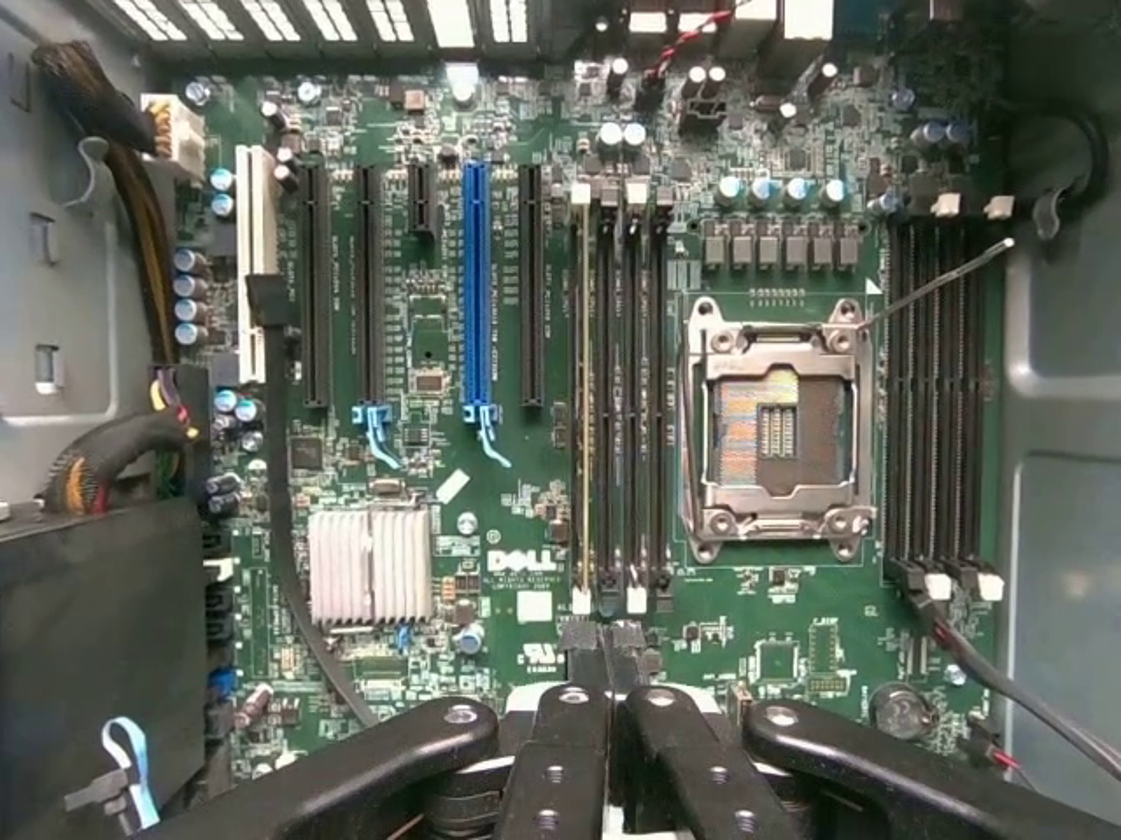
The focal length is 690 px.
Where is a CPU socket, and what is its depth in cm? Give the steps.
Position in the image: (776, 403)
Edges: (775, 323), (777, 539)
Apparent size = sqrt((777 - 775)**2 + (539 - 323)**2) = 216 px
True size ~ 8.3 cm
Distance from the camera = focal length * true size / apparent size = 690 * 8.3 / 216 = 26.5 cm
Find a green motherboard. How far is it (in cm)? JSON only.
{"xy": [764, 616], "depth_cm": 27.4}
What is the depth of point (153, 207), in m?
0.243
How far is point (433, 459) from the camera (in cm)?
26.7
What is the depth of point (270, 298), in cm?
24.3
